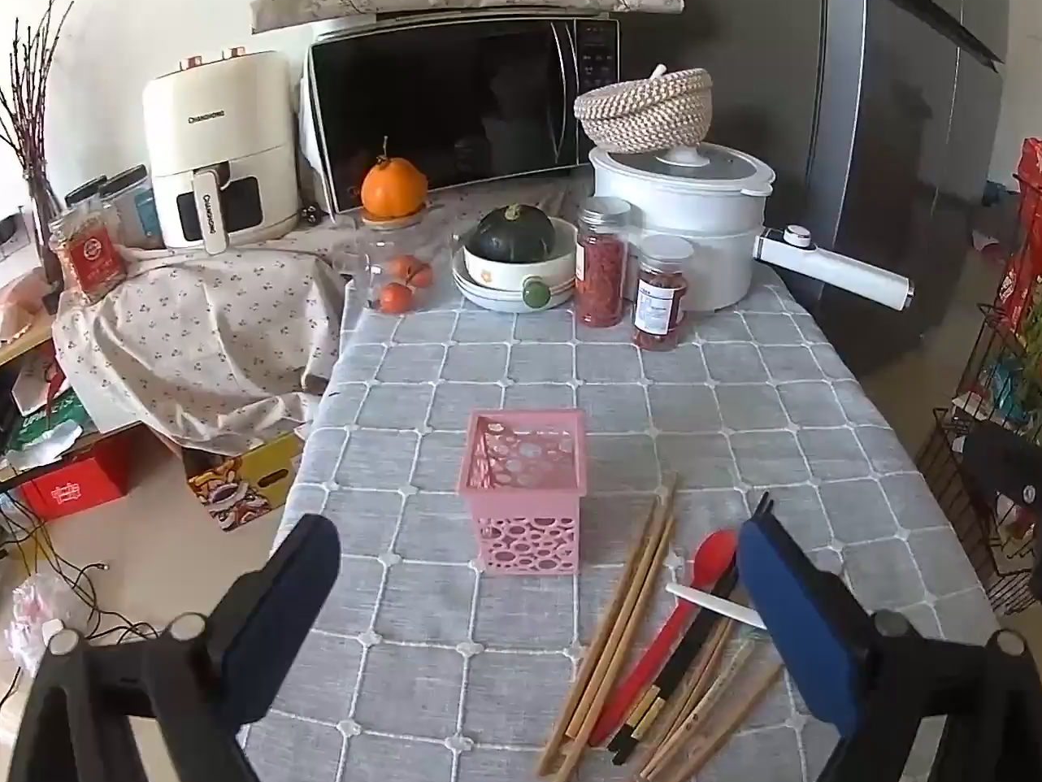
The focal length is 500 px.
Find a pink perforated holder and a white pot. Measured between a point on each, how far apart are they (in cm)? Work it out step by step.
Pink perforated holder: at (524, 459), depth: about 36.3 cm
White pot: at (705, 191), depth: about 48.2 cm
Difference across the image: about 31.9 cm
Depth difference = 48.2 - 36.3 = 11.9 cm
Distance = sqrt(difference across the image^2 + depth difference^2) = sqrt(31.9^2 + 11.9^2) = 34.0 cm
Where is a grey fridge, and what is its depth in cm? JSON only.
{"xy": [844, 15], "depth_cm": 42.4}
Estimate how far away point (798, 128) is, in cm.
58.8
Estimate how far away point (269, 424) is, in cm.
69.9
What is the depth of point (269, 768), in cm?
21.4
